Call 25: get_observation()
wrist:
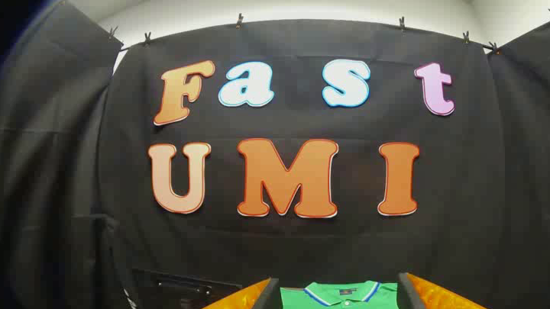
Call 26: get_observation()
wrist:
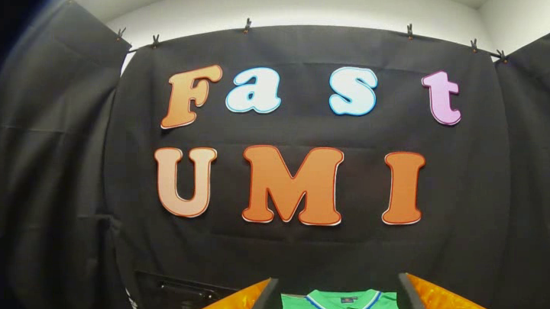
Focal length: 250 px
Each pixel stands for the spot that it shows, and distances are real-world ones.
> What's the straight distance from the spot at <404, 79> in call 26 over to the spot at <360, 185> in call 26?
approximately 57.8 cm
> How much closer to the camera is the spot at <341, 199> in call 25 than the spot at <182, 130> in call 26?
14.9 cm
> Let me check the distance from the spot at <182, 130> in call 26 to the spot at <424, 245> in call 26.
approximately 117.0 cm
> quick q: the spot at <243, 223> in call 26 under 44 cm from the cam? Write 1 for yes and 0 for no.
0
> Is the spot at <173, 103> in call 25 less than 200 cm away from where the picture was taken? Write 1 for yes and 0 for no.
1
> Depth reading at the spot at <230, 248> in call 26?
approximately 91.9 cm
